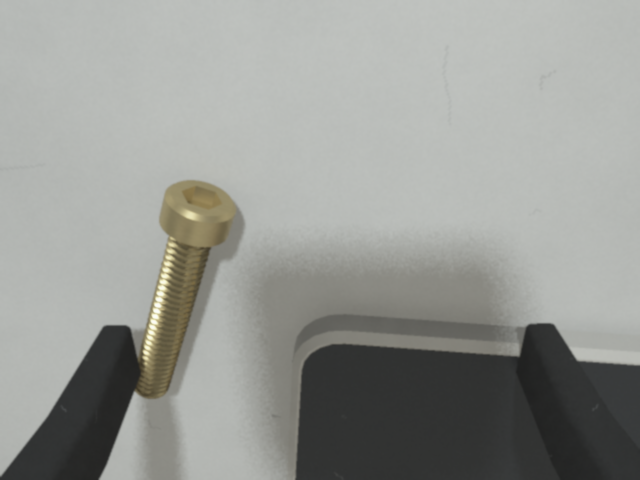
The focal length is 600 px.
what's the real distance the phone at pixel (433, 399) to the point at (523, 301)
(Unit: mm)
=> 27
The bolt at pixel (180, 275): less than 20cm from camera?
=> Yes.
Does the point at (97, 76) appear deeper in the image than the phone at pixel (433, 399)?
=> No.
